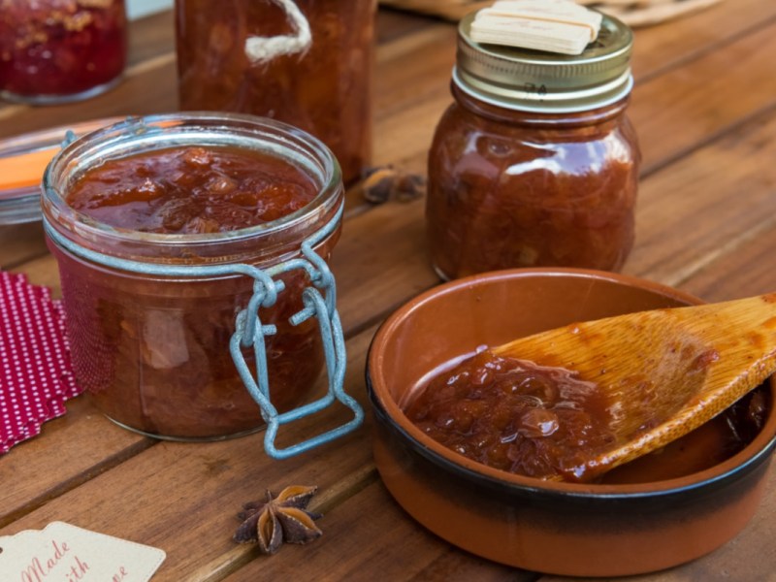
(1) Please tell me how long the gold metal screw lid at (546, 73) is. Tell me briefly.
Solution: My estimate is 6.8 centimetres.
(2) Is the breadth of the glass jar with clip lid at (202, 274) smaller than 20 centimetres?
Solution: yes
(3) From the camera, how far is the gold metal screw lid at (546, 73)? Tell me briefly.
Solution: That's 63.6 centimetres.
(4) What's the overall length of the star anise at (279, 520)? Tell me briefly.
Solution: close to 2.9 centimetres
